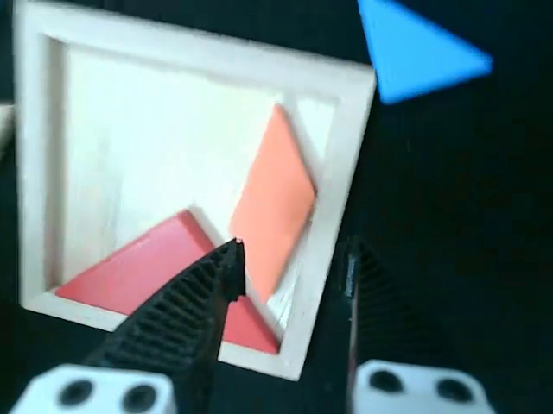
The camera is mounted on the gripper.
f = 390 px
Q: Kindly provide the distance between pixel (65, 28) and the flat orange parallelogram near (274, 193).
(A) 0.096 m
(B) 0.052 m
A: A
Q: Tell me the distance from the viewpoint to the flat orange parallelogram near (274, 193).
(A) 0.069 m
(B) 0.147 m
A: B
Q: In this image, which is closer: pixel (18, 393) or pixel (213, 128)?
(A) pixel (213, 128)
(B) pixel (18, 393)
A: A
Q: Check whether the distance from the camera to the square wooden tray near (347, 172) exceeds 0.08 m.
(A) No
(B) Yes
A: B
